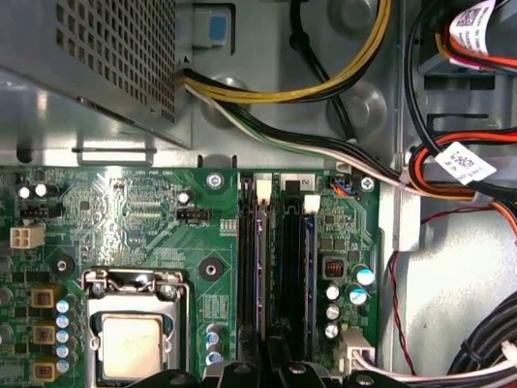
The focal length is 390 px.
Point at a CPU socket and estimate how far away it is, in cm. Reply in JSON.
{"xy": [136, 308], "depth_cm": 18.5}
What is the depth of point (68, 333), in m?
0.187
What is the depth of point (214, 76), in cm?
19.6
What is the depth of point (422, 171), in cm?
16.0
